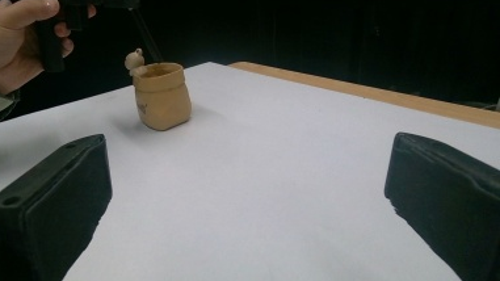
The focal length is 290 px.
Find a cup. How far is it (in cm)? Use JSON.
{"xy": [163, 97], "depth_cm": 38.0}
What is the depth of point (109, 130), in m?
0.417
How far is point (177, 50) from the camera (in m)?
1.238
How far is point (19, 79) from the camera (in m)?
0.345
